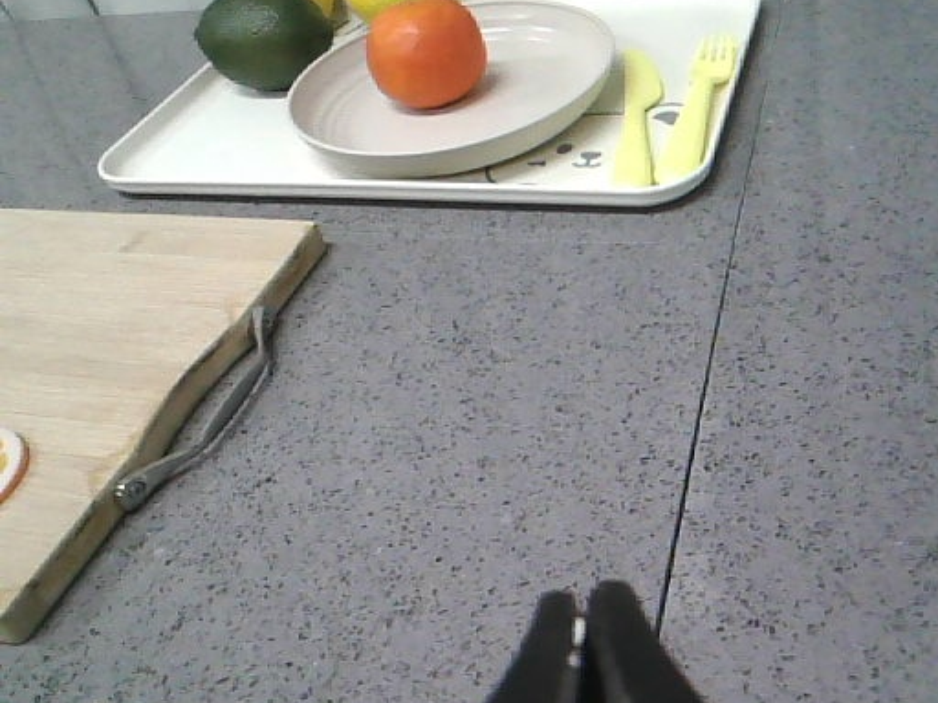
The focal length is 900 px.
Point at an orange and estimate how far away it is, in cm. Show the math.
Position in the image: (425, 44)
Edge pixels: (370, 71), (481, 34)
Apparent span = sqrt((481 - 370)^2 + (71 - 34)^2) = 117 px
Real span ≈ 6.9 cm
Depth = focal length * real span / apparent span = 900 * 6.9 / 117 = 53.1 cm
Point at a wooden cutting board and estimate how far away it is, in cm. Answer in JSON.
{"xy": [123, 306], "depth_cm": 43.3}
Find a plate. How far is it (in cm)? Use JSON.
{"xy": [552, 50], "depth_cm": 60.0}
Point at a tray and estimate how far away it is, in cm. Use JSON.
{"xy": [222, 138], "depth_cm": 57.5}
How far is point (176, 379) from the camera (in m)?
0.387
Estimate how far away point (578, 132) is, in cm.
51.8
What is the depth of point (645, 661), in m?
0.092
